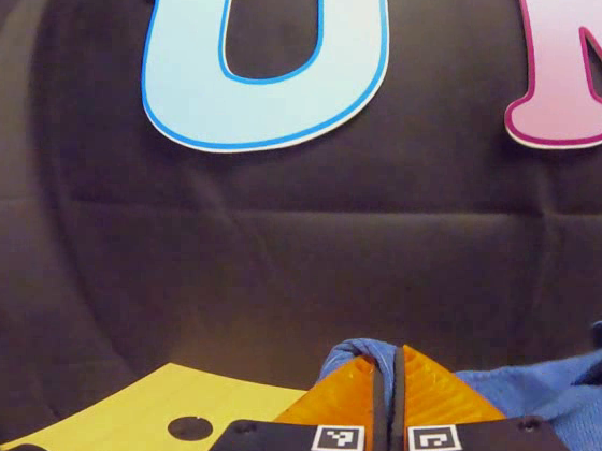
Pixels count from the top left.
Comparing pixel (479,315) with pixel (224,359), the object at greater depth is pixel (224,359).
Looking at pixel (549,108) and pixel (212,146), what sits nearer the lens is pixel (549,108).
The camera is separated from pixel (145,26) by 326 mm.
Between pixel (212,146) and pixel (238,149), the distance is 29 mm.
The camera sees pixel (504,100) at a depth of 243 mm.
In this image, the depth of pixel (238,149) is roughly 315 mm.
As the crow flies, pixel (549,108) to pixel (224,359) is 484 mm.
The distance from pixel (504,100) to pixel (479,315) is 234 mm.
